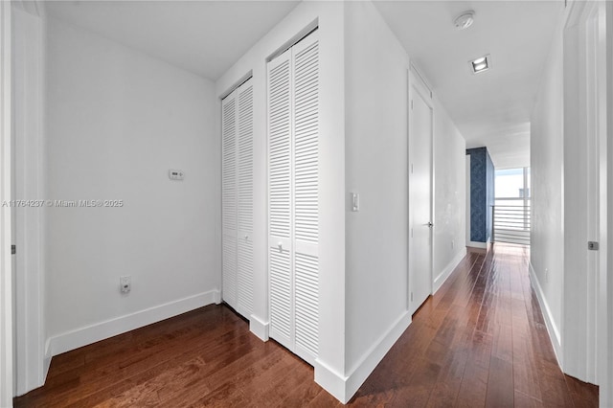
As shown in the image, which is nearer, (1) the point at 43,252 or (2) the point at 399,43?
(1) the point at 43,252

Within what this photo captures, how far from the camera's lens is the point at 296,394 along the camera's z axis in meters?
1.40

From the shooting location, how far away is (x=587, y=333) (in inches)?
58.4

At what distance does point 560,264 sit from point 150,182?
3.46 m

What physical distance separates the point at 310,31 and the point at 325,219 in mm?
1320

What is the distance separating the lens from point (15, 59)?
143cm

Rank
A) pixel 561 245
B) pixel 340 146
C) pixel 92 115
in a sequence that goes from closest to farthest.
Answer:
pixel 340 146, pixel 561 245, pixel 92 115

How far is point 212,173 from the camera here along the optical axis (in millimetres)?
2717

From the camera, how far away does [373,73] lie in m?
1.66

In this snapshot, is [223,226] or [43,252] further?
[223,226]

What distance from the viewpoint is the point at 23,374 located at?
1433 mm

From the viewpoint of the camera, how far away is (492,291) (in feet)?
9.96

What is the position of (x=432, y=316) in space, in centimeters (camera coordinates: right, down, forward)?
(127, 114, 238)

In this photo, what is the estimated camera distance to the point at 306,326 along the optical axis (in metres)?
1.65

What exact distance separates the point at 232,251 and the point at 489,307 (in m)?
2.86

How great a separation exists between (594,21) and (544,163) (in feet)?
4.99

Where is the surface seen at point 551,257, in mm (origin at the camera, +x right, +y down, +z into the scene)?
(2206, 479, 2125)

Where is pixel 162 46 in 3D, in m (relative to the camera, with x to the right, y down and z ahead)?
(-1.31, -1.44, 2.15)

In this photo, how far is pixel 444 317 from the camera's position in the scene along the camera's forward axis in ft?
7.73

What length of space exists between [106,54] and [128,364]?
250cm

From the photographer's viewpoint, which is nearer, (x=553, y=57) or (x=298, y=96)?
(x=298, y=96)

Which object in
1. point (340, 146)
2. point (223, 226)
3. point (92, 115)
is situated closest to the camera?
point (340, 146)

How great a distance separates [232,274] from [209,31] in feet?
7.42
